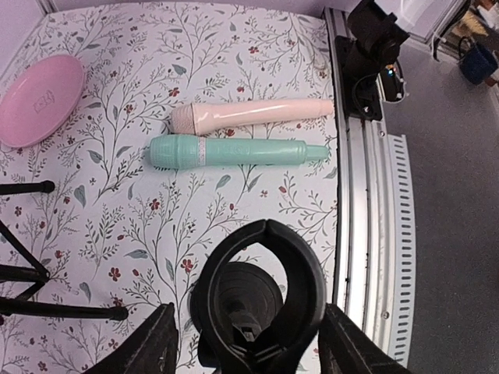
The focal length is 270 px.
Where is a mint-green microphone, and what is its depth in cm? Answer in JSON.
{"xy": [172, 151], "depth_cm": 30.7}
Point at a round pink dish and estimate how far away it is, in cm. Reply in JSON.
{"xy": [42, 97], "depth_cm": 36.5}
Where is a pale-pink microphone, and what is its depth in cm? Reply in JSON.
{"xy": [192, 118], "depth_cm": 32.1}
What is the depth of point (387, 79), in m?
0.434
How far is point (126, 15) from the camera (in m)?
0.453
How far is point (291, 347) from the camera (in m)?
0.077
